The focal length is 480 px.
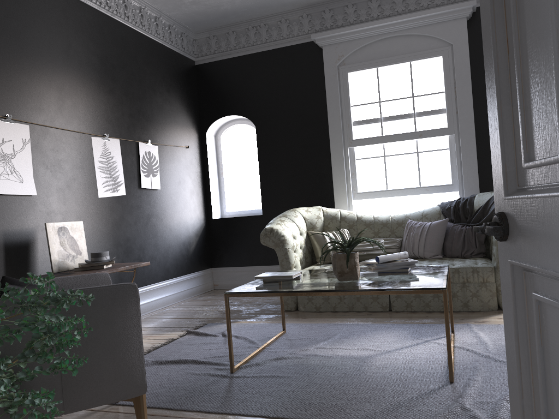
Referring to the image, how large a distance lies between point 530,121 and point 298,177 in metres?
5.84

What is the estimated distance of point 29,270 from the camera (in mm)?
4329

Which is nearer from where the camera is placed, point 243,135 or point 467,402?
point 467,402

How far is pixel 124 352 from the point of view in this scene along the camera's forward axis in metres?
2.26

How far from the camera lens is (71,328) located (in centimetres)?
193

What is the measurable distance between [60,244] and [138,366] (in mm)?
2420

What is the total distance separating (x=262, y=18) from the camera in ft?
22.7

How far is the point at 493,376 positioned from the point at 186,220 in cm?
487

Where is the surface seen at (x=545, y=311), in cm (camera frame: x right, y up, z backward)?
(62, -22, -112)

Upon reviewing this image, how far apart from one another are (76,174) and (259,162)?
112 inches

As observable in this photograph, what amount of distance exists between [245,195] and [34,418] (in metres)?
6.11

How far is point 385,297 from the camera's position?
491 centimetres

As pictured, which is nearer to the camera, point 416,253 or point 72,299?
point 72,299

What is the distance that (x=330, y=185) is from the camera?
6.79 metres

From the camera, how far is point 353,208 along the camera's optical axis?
661cm

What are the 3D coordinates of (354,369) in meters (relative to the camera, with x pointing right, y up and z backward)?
(0.49, -1.00, -3.20)

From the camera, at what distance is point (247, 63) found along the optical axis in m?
7.15

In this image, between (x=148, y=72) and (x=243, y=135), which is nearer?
(x=148, y=72)

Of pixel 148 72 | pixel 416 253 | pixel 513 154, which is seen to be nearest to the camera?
pixel 513 154

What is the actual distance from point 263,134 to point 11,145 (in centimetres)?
360

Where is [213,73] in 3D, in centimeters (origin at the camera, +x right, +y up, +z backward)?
(-101, 222, -735)

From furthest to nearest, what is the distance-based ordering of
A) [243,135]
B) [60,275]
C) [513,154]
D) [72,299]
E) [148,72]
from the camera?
[243,135]
[148,72]
[60,275]
[72,299]
[513,154]

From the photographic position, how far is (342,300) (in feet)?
16.6
